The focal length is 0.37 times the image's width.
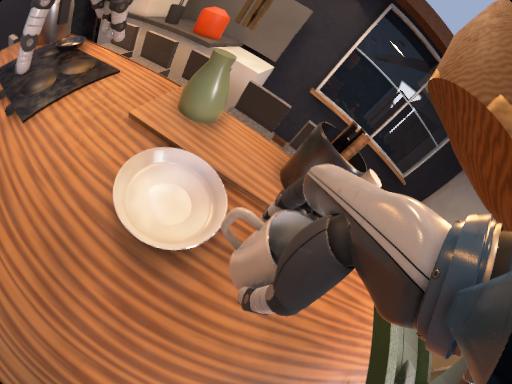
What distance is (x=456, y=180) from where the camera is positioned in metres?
1.903

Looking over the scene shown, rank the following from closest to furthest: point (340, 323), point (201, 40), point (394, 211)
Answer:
point (394, 211) → point (340, 323) → point (201, 40)

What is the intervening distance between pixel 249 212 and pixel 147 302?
0.263m

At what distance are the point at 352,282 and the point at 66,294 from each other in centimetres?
76.2

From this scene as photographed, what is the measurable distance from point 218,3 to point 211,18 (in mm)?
744

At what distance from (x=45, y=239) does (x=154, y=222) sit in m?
0.248

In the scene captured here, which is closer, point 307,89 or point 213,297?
point 213,297

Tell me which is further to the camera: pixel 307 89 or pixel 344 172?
pixel 307 89

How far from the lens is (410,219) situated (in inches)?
2.45

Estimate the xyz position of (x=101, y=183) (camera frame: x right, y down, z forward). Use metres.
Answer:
(-0.338, -0.019, 0.324)

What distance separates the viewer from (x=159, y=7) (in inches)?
44.47

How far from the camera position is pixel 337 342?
0.386 metres

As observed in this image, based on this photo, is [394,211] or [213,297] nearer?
[394,211]

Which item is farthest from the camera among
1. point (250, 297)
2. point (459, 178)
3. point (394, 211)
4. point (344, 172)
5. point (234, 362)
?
point (459, 178)

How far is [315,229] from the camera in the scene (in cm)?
10.2

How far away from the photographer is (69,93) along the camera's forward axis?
1.167ft

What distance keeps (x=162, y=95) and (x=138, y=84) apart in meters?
0.143

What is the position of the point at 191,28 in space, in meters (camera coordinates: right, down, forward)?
(-0.628, -1.591, 1.313)

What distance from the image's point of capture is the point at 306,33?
1616 millimetres

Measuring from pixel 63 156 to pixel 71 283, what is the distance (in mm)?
296

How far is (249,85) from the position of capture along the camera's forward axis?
1105 mm

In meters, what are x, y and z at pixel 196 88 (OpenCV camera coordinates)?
(-0.173, -0.301, 0.484)

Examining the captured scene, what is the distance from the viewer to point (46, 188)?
23.4cm
